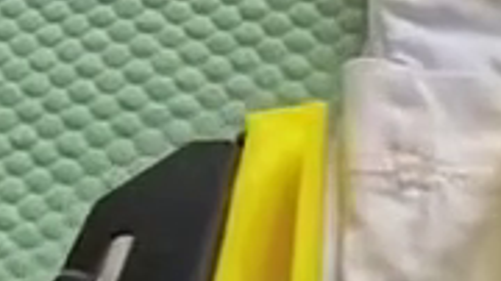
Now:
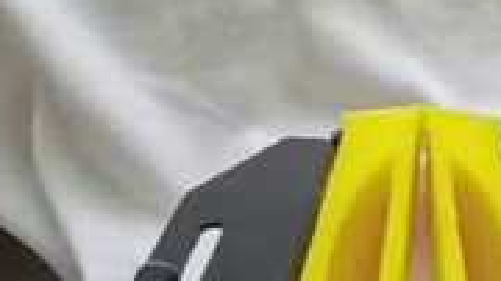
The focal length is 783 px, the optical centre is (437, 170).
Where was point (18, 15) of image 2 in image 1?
out of view
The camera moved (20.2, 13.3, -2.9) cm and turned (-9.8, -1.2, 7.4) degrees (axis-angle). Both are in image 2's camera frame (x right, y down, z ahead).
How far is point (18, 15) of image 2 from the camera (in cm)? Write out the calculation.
Match in image 1: out of view, so can't triangulate
Depth ≈ 20.3 cm
